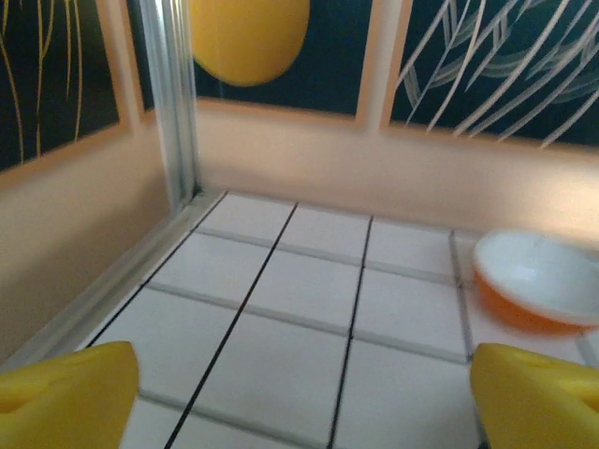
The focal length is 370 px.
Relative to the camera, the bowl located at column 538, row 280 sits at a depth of 37.6 cm.
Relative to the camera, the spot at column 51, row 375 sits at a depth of 7.1 cm.
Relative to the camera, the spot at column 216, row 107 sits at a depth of 49.4 cm.
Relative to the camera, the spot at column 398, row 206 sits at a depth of 49.6 cm.
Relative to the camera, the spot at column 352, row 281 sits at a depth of 37.6 cm.
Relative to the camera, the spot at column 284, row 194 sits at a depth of 52.9 cm.
